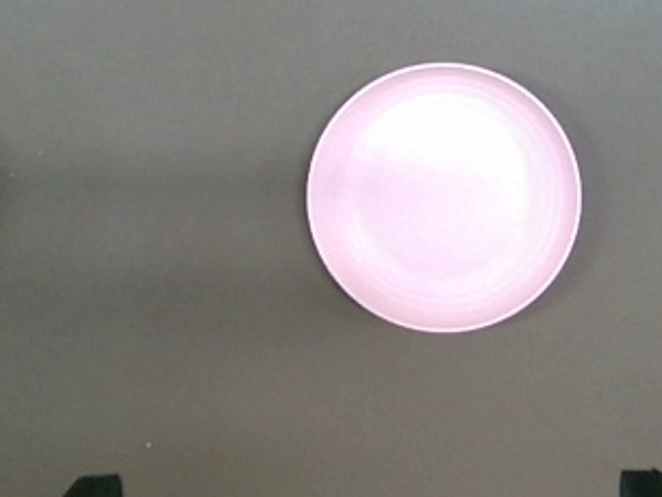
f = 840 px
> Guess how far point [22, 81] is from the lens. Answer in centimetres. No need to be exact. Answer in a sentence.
Its depth is about 65 centimeters.
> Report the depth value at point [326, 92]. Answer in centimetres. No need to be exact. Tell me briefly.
Roughly 62 centimeters from the viewpoint.
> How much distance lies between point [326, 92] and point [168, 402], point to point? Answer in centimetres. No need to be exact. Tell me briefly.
Approximately 28 centimeters.
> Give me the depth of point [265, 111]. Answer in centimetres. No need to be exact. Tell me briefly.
Maybe 63 centimeters.
